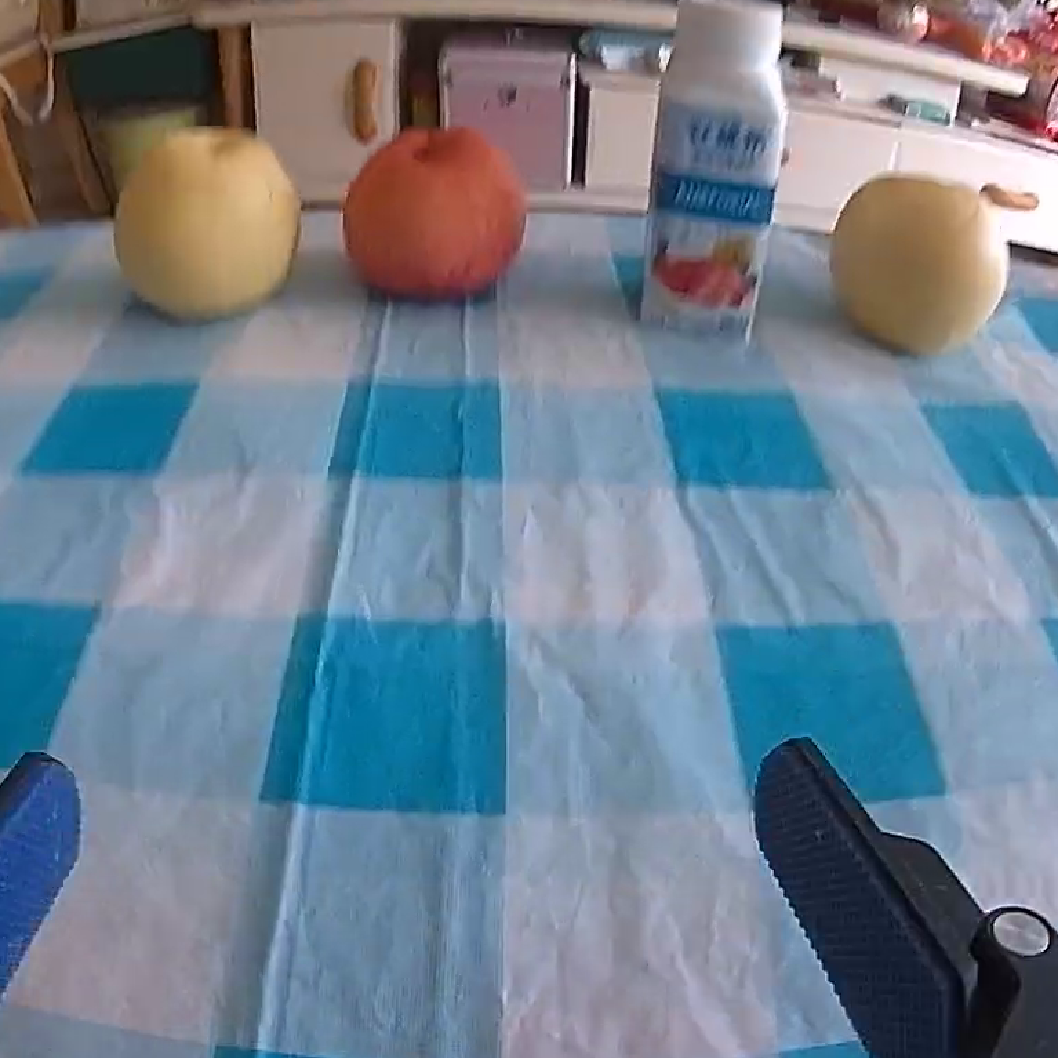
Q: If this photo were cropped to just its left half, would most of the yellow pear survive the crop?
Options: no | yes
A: yes
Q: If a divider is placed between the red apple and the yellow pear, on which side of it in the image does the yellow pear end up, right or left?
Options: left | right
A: left
